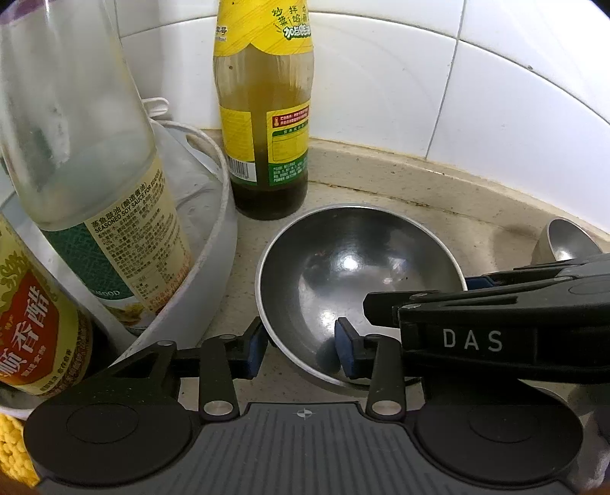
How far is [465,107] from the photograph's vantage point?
0.189 metres

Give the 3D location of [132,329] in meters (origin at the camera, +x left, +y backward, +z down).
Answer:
(0.093, -0.131, 0.039)

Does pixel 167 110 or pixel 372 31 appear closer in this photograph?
pixel 372 31

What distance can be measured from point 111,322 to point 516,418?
0.665 feet

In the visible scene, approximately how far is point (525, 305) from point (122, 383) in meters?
0.104

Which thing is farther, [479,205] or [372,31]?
[479,205]

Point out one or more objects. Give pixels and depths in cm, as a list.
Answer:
- steel bowl (355,267): 17.5 cm
- yellow-labelled bottle (263,114): 16.1 cm
- white round basin (214,267): 15.2 cm

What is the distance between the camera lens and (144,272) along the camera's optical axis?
0.103 metres

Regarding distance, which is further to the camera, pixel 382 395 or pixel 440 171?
pixel 440 171

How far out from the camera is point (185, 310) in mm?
131

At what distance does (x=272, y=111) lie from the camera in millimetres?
161

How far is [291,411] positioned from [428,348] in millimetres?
47

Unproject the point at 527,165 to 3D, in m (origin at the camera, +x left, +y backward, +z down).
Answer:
(-0.217, -0.203, -0.091)

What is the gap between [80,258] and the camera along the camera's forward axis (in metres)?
0.080

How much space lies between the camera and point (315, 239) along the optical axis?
0.171m

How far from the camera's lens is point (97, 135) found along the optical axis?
0.207 feet

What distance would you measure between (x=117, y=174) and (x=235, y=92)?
10.9 centimetres

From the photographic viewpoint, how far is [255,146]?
17.9 cm
